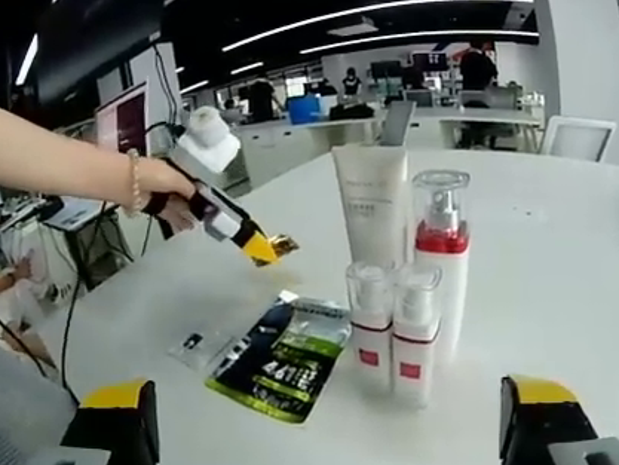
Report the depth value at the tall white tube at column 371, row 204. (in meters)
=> I'd say 0.226 m.
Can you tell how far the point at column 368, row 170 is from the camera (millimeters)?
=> About 220 mm from the camera.
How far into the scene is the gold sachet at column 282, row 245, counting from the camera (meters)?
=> 0.423 m, roughly.
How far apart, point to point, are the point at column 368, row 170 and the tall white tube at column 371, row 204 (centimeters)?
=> About 2.5 cm.
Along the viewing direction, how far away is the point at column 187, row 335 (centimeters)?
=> I'd estimate 35.5 cm.
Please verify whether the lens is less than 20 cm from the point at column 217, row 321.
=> No
